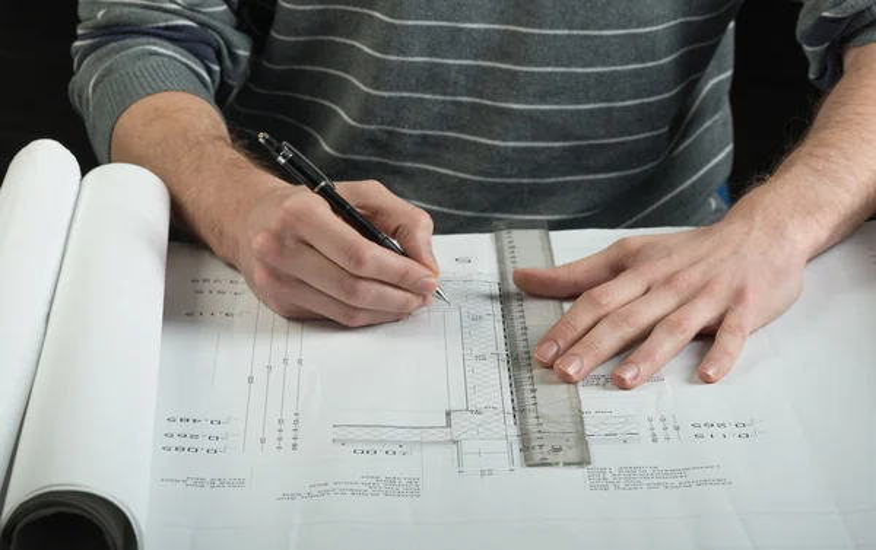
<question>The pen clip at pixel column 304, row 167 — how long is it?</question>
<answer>4.1 centimetres, roughly.</answer>
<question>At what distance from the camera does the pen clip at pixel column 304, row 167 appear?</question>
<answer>103.1 centimetres or so.</answer>
